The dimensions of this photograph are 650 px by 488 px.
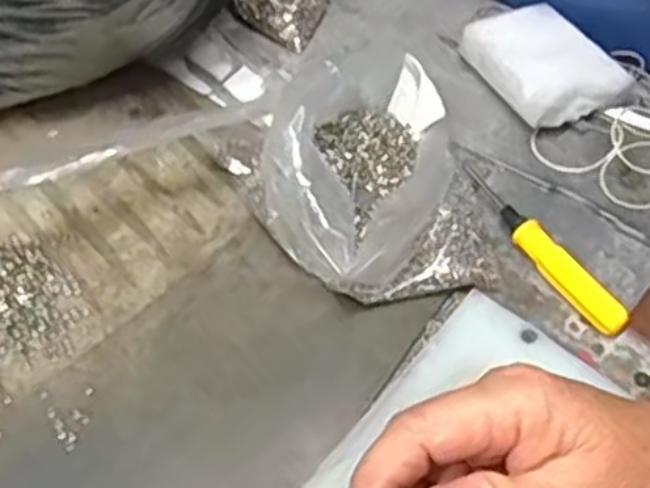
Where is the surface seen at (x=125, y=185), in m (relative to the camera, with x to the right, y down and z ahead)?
(-0.104, -0.030, 0.465)

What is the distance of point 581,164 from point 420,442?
0.260 metres

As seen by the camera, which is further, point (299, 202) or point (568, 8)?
point (568, 8)

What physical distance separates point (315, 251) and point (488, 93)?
16.6 centimetres

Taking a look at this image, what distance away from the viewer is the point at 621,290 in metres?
0.423

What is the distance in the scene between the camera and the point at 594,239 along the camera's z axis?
44.4 centimetres

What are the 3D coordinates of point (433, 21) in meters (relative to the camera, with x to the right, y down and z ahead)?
(0.066, -0.136, 0.541)

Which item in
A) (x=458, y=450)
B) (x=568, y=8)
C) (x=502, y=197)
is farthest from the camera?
(x=568, y=8)

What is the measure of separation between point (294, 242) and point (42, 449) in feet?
0.460

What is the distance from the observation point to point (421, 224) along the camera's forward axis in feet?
1.407

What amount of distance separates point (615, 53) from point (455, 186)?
146 mm

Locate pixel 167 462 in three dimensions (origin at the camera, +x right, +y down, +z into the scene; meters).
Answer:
(-0.067, 0.093, 0.381)

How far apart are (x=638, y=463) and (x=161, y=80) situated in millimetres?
346

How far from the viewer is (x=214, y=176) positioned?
18.47 inches

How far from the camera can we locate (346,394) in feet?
1.290

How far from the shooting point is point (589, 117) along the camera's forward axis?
1.597ft

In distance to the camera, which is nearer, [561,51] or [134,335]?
[134,335]

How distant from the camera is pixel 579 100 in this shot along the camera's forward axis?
0.474 metres

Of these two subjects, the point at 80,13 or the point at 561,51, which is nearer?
the point at 80,13

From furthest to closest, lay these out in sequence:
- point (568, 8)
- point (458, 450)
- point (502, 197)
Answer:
1. point (568, 8)
2. point (502, 197)
3. point (458, 450)

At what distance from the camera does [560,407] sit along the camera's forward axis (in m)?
0.262

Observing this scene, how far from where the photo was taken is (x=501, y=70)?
48.3 cm

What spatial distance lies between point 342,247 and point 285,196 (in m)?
0.037
